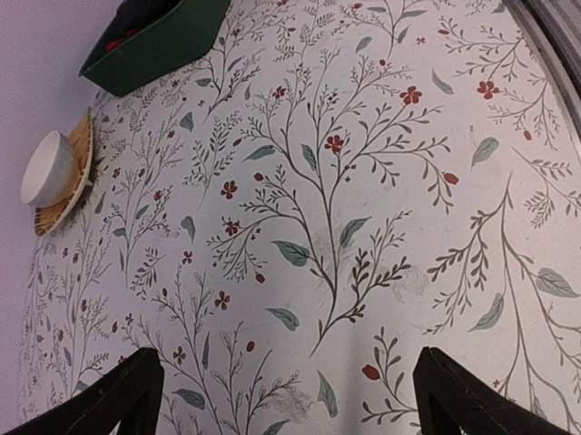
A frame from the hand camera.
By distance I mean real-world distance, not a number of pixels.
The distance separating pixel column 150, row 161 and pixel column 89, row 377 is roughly 10.1 in.
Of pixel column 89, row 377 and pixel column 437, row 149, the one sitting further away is pixel column 89, row 377.
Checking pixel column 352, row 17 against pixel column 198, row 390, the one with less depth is pixel column 198, row 390.
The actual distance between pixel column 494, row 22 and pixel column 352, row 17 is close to 5.8 in.
